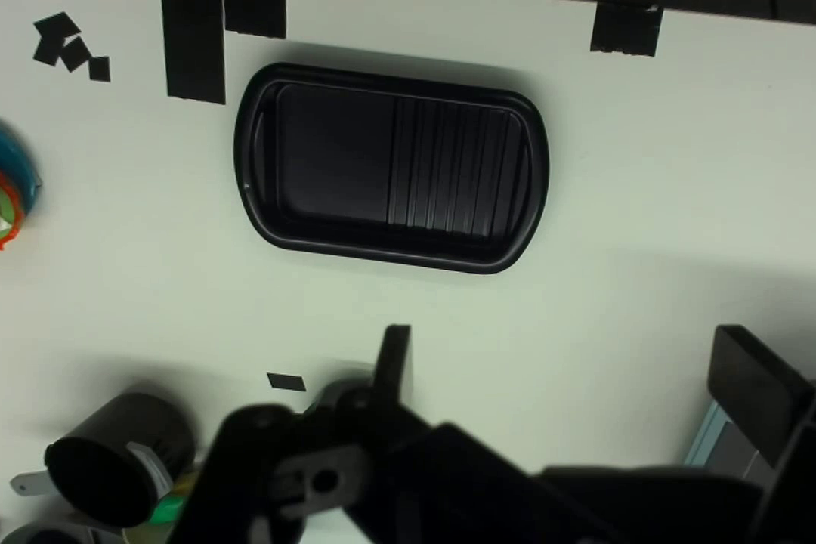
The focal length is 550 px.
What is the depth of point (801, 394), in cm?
12.3
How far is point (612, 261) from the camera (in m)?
0.495
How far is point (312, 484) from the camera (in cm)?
11.3
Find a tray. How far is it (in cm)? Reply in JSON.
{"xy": [335, 151], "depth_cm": 47.4}
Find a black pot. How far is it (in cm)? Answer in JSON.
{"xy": [127, 434], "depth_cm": 52.4}
